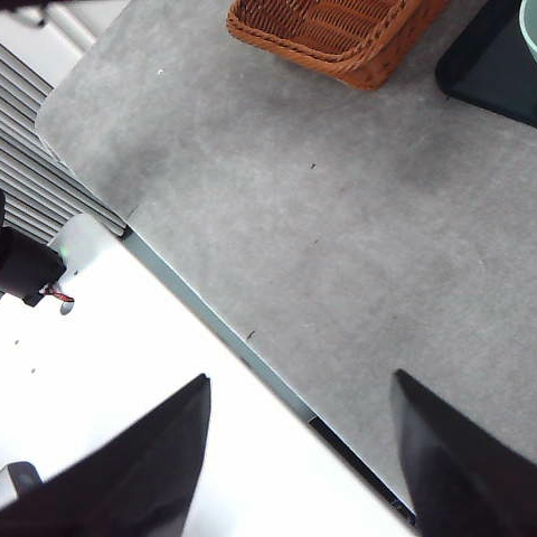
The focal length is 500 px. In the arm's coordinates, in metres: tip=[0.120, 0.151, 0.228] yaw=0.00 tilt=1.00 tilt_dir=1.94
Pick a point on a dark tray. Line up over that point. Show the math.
Dark tray: at (487, 69)
Where the gripper would land: (480, 488)
Error right in the image ≈ 0.058 m
Error up in the image ≈ 0.298 m
Image right, in the arm's axes = (cos(yaw), sin(yaw)) = (cos(0.00), sin(0.00)) = (1.000, 0.000)
Image up, in the arm's axes = (-sin(yaw), cos(yaw)) = (0.000, 1.000)
Move = error right · image right + error up · image up = 0.058 · (1.000, 0.000) + 0.298 · (0.000, 1.000) = (0.058, 0.298) m
Target = tip + move = (0.120, 0.151) + (0.058, 0.298) = (0.178, 0.449) m
Length of the move = √(0.058² + 0.298²) = 0.304 m
Already lined up (within 0.02 m)? 0.304 ≥ 0.02, so no
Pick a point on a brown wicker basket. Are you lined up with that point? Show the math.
Brown wicker basket: at (350, 55)
Where the gripper would land: (480, 488)
Error right in the image ≈ -0.031 m
Error up in the image ≈ 0.298 m
Image right, in the arm's axes = (cos(yaw), sin(yaw)) = (cos(0.00), sin(0.00)) = (1.000, 0.000)
Image up, in the arm's axes = (-sin(yaw), cos(yaw)) = (0.000, 1.000)
Move = error right · image right + error up · image up = -0.031 · (1.000, 0.000) + 0.298 · (0.000, 1.000) = (-0.031, 0.298) m
Target = tip + move = (0.120, 0.151) + (-0.031, 0.298) = (0.089, 0.449) m
Length of the move = √((-0.031)² + 0.298²) = 0.300 m
Lined up (within 0.02 m)? 0.300 ≥ 0.02, so no
